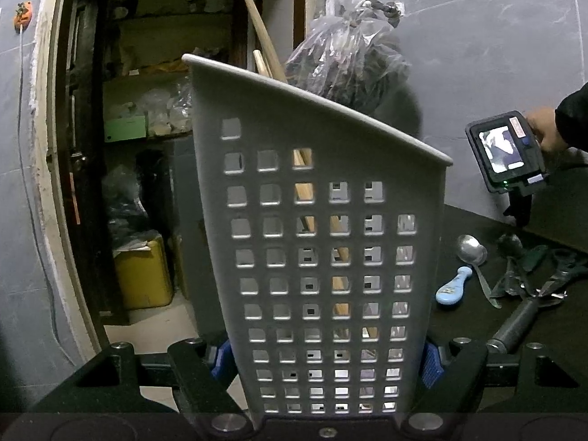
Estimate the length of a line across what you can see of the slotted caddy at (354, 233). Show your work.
True size ≈ 6.6 cm
Opposite edges: (207, 239), (440, 230)
Size in pixels = sqrt((440 - 207)^2 + (239 - 230)^2) = 233 px
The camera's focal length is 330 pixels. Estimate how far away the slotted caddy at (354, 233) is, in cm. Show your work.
Depth = focal length * true size / size in pixels = 330 * 6.6 / 233 = 9.3 cm
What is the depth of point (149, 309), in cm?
154.9
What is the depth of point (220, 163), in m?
0.084
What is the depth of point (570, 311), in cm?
26.2
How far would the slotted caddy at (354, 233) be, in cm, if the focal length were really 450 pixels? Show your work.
Depth = focal length * true size / size in pixels = 450 * 6.6 / 233 = 12.7 cm
